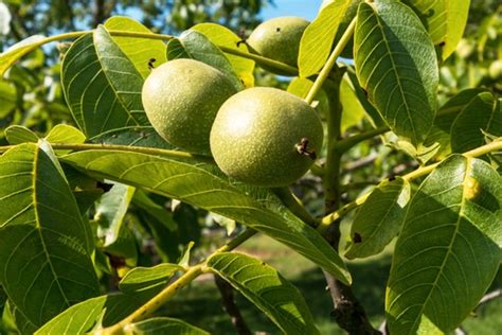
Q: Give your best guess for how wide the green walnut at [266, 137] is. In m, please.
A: Approximately 0.044 m.
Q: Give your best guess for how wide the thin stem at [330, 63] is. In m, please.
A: Approximately 0.003 m.
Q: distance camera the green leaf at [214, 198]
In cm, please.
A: Approximately 37.1 cm.
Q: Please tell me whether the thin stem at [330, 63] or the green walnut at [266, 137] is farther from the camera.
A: The thin stem.
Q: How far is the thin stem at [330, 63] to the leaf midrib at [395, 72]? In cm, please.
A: Approximately 3.2 cm.
